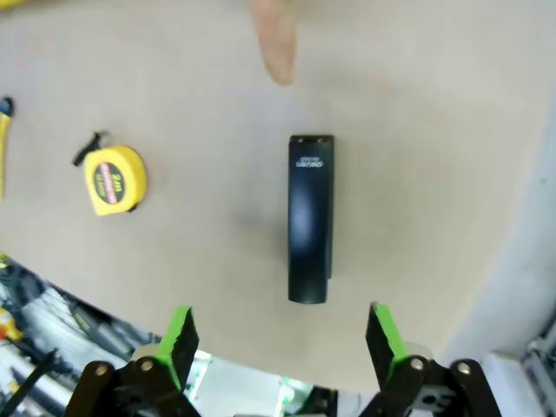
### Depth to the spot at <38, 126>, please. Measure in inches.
10.4 inches

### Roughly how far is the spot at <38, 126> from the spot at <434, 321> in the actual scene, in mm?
458 millimetres

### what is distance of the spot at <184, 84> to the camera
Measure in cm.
22.9 centimetres

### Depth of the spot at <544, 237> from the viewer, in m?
1.074 metres

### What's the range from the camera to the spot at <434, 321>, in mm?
266 millimetres

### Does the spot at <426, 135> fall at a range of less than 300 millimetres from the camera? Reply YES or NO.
YES

